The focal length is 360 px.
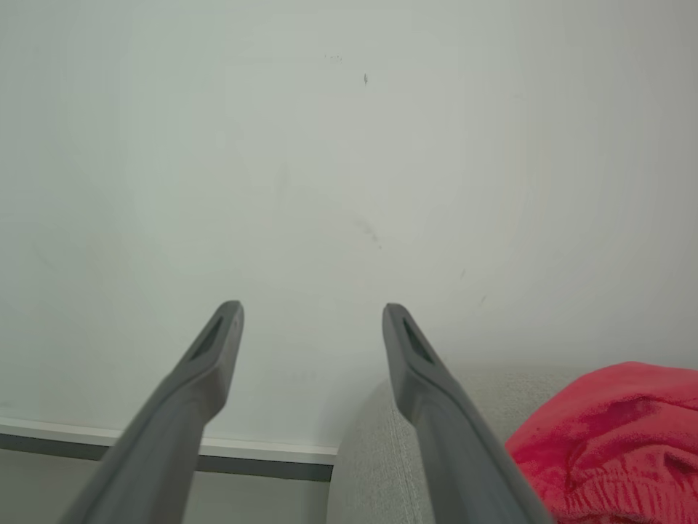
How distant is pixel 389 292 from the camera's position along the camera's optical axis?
460 millimetres

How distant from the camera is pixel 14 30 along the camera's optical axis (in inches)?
12.23

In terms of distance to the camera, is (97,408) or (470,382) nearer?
(470,382)

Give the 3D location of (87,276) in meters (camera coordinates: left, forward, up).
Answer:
(0.329, 0.415, -0.018)

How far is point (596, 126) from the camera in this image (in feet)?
1.32

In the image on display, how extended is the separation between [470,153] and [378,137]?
4.08 inches

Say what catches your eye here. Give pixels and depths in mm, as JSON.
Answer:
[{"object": "red garment", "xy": [652, 437], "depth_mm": 154}, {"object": "dark baseboard", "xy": [67, 448], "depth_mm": 507}]

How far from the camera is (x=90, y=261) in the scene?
409 millimetres

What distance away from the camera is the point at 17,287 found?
0.41m

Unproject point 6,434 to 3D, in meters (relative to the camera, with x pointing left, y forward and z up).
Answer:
(0.541, 0.495, -0.275)

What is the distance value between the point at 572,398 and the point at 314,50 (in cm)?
35.8

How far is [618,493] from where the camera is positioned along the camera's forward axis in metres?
0.14

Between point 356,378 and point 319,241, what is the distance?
0.698ft

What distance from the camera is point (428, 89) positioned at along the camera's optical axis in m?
0.37

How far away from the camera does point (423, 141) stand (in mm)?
393

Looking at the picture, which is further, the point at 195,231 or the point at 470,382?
the point at 195,231

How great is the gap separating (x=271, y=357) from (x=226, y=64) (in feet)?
1.18

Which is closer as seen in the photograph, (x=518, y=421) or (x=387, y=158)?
(x=518, y=421)
